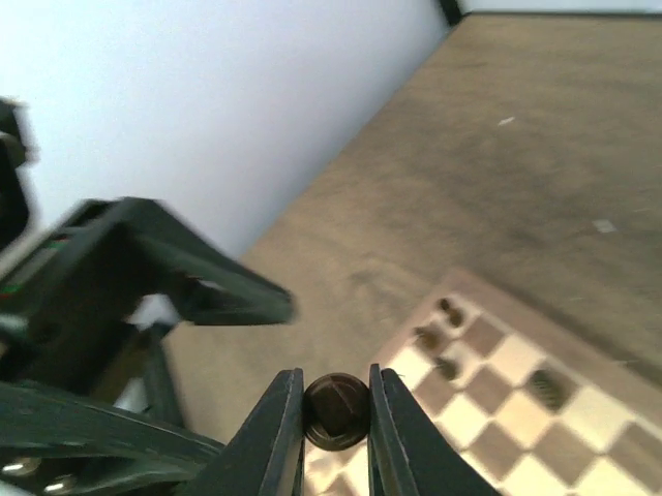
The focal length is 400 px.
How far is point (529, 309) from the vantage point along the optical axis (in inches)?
13.61

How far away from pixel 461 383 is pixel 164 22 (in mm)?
533

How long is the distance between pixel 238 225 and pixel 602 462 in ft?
1.855

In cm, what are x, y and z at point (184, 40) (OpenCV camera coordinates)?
(-18.8, -27.0, 52.2)

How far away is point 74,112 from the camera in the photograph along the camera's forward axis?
0.498 meters

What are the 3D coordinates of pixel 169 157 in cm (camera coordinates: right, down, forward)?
(-23.0, -13.0, 57.8)

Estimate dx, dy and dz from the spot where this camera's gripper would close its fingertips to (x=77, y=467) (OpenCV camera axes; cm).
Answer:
(-9.1, 4.4, 4.6)

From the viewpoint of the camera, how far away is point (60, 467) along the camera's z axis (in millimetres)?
139

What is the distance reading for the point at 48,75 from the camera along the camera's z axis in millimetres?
470

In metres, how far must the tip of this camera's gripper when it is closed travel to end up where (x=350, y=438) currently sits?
0.013

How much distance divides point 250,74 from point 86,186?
27.6 centimetres

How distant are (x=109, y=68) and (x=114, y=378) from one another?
0.465 metres

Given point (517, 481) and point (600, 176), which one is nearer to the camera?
point (517, 481)

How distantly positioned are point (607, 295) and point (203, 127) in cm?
52.7

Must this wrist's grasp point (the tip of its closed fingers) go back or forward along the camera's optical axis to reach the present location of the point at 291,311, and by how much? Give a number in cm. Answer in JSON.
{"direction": "forward", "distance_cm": 6.8}

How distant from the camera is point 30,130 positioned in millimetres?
484

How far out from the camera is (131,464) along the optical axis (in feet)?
0.441

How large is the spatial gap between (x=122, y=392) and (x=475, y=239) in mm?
345

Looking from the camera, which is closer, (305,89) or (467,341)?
(467,341)

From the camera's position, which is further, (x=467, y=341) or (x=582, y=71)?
(x=582, y=71)

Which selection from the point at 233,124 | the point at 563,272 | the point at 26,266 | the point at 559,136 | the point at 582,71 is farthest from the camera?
the point at 233,124

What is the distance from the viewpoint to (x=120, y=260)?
0.554 feet

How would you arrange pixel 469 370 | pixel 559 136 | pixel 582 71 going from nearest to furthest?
pixel 469 370
pixel 559 136
pixel 582 71

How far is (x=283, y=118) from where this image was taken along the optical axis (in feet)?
2.086

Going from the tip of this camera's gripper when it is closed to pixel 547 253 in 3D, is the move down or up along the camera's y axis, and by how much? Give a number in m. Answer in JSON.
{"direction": "up", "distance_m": 0.029}

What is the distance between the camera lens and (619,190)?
1.162 ft

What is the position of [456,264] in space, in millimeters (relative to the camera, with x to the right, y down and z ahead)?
(130, 16, 409)
